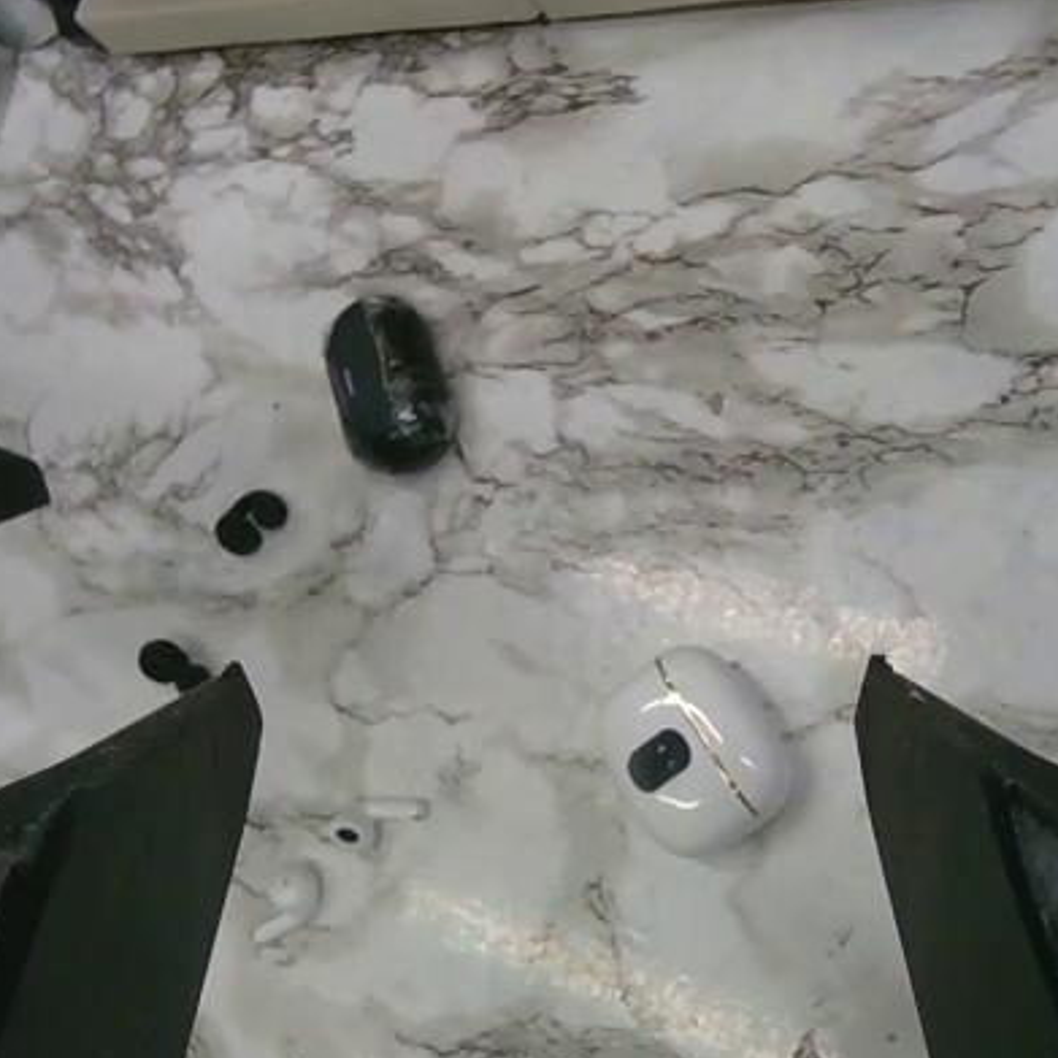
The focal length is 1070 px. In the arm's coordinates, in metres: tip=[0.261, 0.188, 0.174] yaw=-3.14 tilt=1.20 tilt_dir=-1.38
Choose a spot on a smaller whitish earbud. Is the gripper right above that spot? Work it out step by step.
Smaller whitish earbud: at (299, 891)
Spot straight below the gripper: (823, 781)
Offset right in the picture ~ -0.171 m
Offset up in the picture ~ -0.029 m
Picture right, in the arm's axes = (cos(yaw), sin(yaw)) = (cos(-3.14), sin(-3.14)) = (-1.000, -0.002)
Picture up, in the arm's axes = (-sin(yaw), cos(yaw)) = (0.002, -1.000)
Move = offset right * picture right + offset up * picture up = -0.171 * (-1.000, -0.002) + (-0.029) * (0.002, -1.000) = (0.171, 0.029) m
Goal = tip + move = (0.261, 0.188) + (0.171, 0.029) = (0.432, 0.217) m
Distance to move = sqrt(0.171**2 + 0.029**2) = 0.173 m
Lined up (within 0.02 m)? 0.173 >= 0.02, so no
